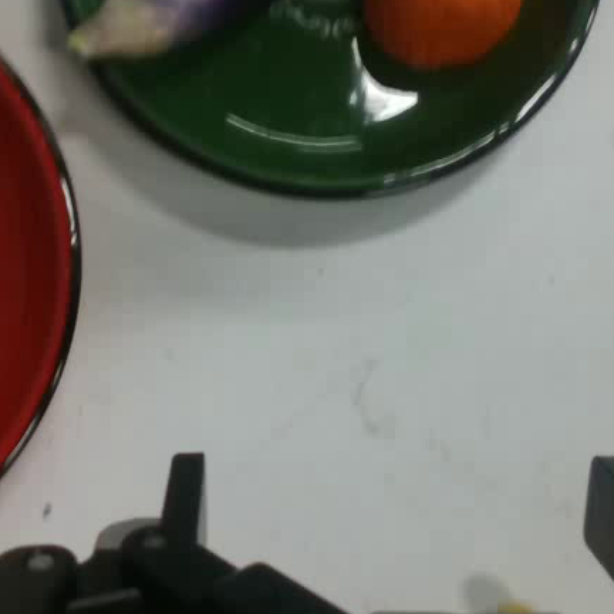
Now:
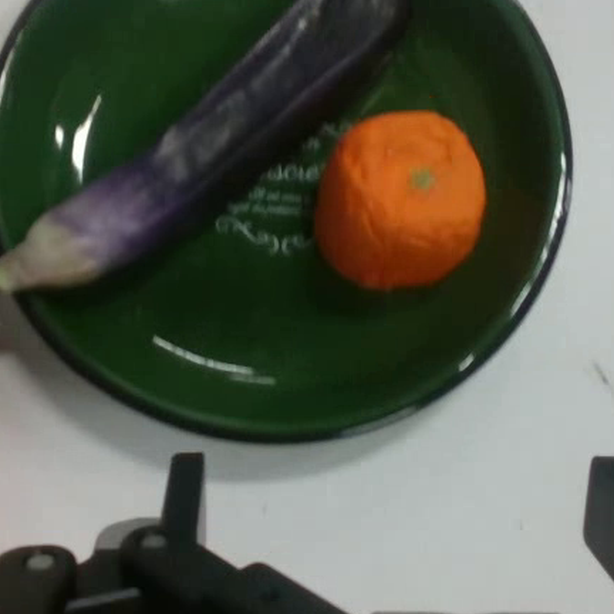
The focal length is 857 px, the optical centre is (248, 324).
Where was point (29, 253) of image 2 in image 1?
[105, 20]
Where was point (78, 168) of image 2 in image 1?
out of view
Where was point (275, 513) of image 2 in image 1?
[330, 274]
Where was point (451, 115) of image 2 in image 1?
out of view
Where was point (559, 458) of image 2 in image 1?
[588, 221]
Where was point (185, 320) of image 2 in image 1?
[244, 99]
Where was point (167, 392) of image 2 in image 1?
[234, 156]
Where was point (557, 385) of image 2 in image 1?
[587, 156]
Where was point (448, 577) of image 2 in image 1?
[486, 326]
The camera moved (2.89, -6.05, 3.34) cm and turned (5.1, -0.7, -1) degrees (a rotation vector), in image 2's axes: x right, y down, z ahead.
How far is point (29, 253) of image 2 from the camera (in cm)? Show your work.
Same point in image 1: (105, 20)
Lens distortion: small
Without the rotation = (105, 20) rotated by (-5.1, 0.7, 1) degrees = (124, 102)
Disparity in y = 102 − 253 = -151 px
Pixels from centre = 102 − 324 = -222 px
Depth = (focal length × move down − pixels from centre × move ahead) / disparity = (857 × (-6.05) − (-222) × 3.34) / (-151) = (-5184.85 − (-741.48)) / (-151) = -4443.37 / (-151) = 29.4 cm
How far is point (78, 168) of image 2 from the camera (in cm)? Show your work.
Same point in image 1: out of view, so can't triangulate
Depth by eye ≈ 34.6 cm
